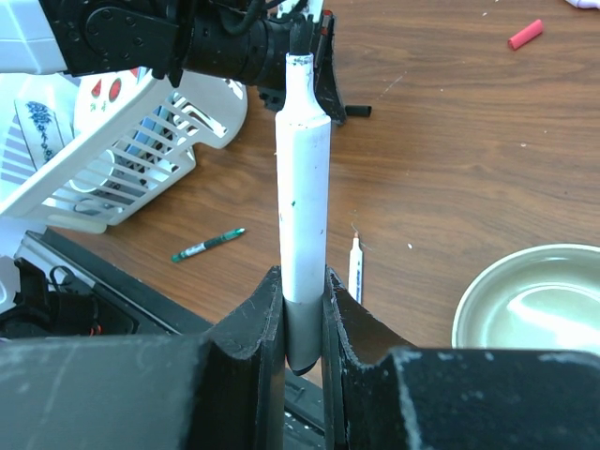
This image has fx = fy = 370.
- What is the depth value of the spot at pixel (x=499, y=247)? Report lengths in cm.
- ~32.6 cm
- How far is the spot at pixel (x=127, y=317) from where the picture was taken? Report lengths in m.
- ~0.507 m
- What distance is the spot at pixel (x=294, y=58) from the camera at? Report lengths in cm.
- ~7.8 cm
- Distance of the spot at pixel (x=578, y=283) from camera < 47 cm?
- yes
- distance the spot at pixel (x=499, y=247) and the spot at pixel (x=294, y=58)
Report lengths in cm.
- ~30.7 cm
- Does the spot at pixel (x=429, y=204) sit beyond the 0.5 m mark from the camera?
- no
